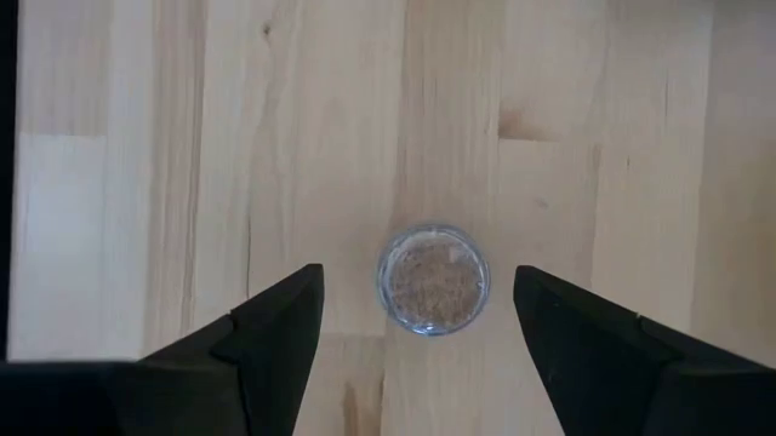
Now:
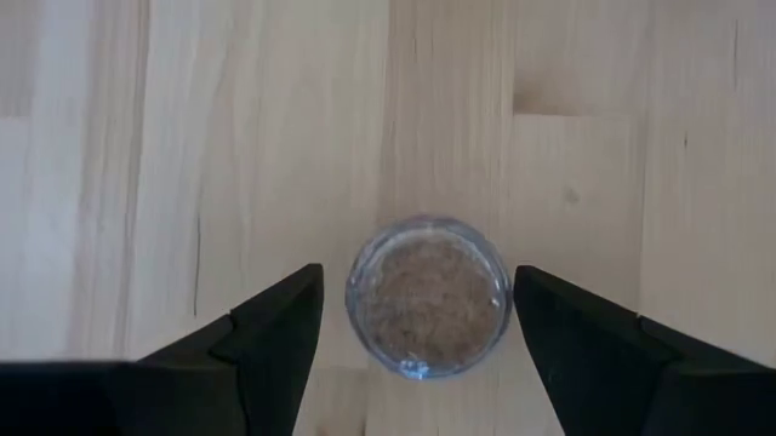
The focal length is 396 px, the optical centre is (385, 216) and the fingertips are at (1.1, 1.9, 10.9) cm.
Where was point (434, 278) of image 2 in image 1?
[439, 267]
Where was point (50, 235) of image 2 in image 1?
[126, 232]
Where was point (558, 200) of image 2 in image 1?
[531, 206]
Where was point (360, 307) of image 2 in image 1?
[389, 286]
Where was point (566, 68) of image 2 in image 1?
[539, 103]
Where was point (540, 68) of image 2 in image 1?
[519, 102]
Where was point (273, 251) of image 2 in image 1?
[309, 246]
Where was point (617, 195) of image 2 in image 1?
[577, 204]
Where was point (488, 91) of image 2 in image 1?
[479, 121]
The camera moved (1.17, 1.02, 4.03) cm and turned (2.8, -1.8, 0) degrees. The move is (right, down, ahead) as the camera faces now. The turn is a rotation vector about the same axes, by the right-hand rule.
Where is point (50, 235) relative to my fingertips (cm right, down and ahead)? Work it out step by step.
Match in image 1: (126, 232)
Lens distortion: small
Without the rotation = (126, 232) rotated by (-2.8, 1.8, 0) degrees = (143, 251)
Parallax in x = 143 - 50 = 93 px
Pixels from centre = 143 - 385 = -242 px
Depth = (focal length × move right - pixels from centre × move ahead) / parallax = (396 × 1.17 - (-242) × 4.03) / 93 = (463.32 - (-975.26)) / 93 = 1438.58 / 93 = 15.5 cm
Right of the camera ≈ -13.3 cm
Down from the camera ≈ 0.8 cm
From the fingertips = (right, down, depth) - fingertips = (-13.3, 0.8, 15.5) - (1.1, 1.9, 10.9) = (-14.4, -1.1, 4.6) cm
Would closing now pinch that exact spot? no
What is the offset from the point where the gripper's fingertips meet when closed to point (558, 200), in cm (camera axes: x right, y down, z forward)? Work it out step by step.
Match in image 1: (531, 206)
Lens distortion: small
Without the rotation = (531, 206) rotated by (-2.8, 1.8, 0) degrees = (545, 225)
Parallax in y = 225 - 200 = 25 px
Pixels from centre = 225 - 216 = 9 px
Depth = (focal length × move down - pixels from centre × move ahead) / parallax = (396 × 1.02 - 9 × 4.03) / 25 = (403.92 - 36.27) / 25 = 367.65 / 25 = 14.7 cm
Right of the camera = (x - centre x) × depth / focal length = (558 - 385) × 14.7 / 396 = 6.4 cm
Down from the camera = (y - centre y) × depth / focal length = (200 - 216) × 14.7 / 396 = -0.6 cm
From the fingertips = (right, down, depth) - fingertips = (6.4, -0.6, 14.7) - (1.1, 1.9, 10.9) = (5.3, -2.5, 3.8) cm
Would closing now pinch that exact spot? no
